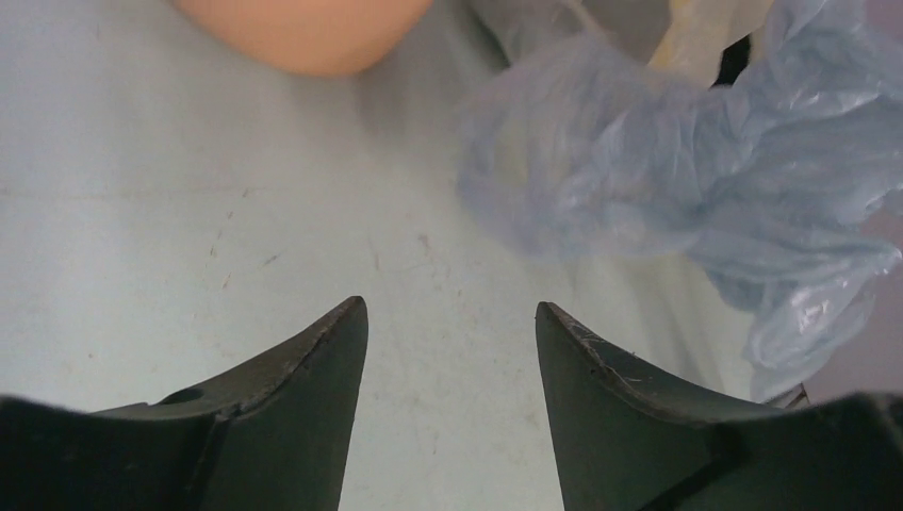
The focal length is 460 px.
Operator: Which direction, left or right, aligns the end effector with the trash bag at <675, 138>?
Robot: right
